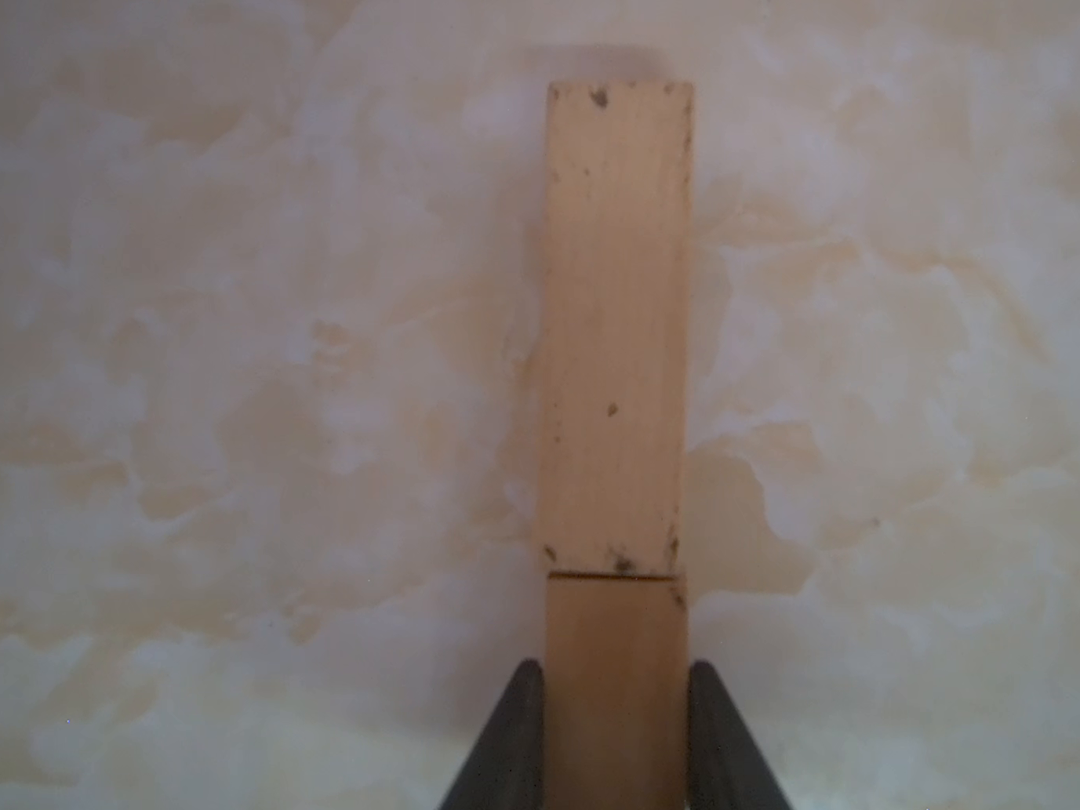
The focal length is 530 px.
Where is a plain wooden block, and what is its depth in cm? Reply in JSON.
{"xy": [616, 696], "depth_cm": 8.0}
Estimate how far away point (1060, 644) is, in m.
0.10
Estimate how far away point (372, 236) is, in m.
0.10
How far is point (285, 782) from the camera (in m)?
0.10
